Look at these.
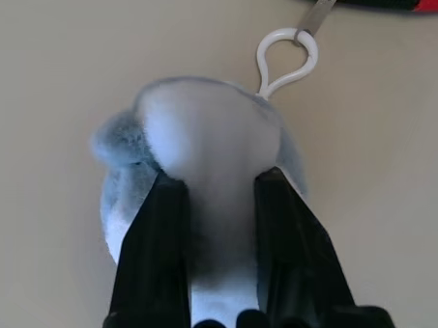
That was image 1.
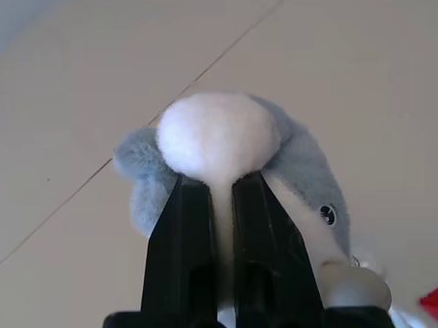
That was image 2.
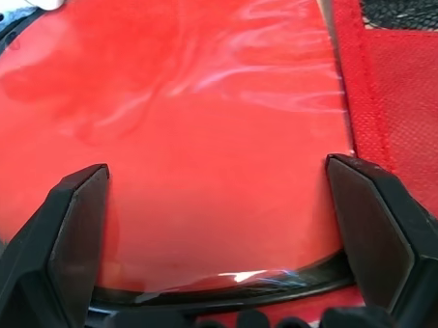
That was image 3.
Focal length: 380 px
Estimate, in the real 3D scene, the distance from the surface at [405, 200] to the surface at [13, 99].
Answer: 0.148 m.
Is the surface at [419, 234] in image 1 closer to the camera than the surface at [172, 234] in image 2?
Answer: Nope.
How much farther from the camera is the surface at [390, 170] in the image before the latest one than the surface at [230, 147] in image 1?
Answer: 0.133 m.
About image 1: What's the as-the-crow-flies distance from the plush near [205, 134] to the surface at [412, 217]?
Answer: 0.094 m.
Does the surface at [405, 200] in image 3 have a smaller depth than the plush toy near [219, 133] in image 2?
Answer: Yep.
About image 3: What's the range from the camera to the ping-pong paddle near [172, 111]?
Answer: 0.143 m.
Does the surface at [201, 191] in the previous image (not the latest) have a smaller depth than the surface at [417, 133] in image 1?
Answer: Yep.
